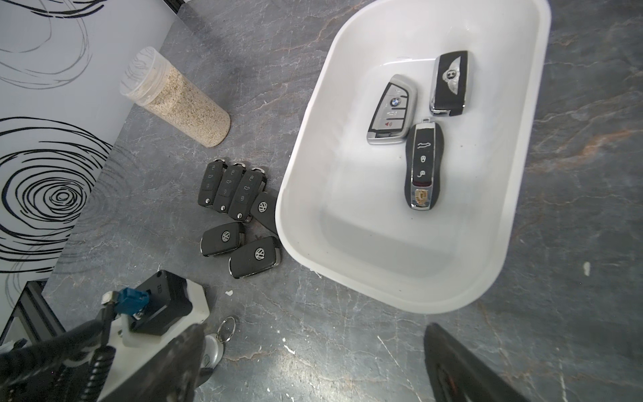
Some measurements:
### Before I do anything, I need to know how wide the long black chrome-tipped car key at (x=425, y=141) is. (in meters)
roughly 0.027 m

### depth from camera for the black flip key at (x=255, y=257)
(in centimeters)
roughly 25.2 cm

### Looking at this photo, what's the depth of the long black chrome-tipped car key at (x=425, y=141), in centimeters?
roughly 20.4 cm

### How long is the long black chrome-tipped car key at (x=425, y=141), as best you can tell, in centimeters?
roughly 7.9 cm

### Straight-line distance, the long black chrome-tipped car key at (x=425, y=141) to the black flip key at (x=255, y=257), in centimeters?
roughly 20.5 cm

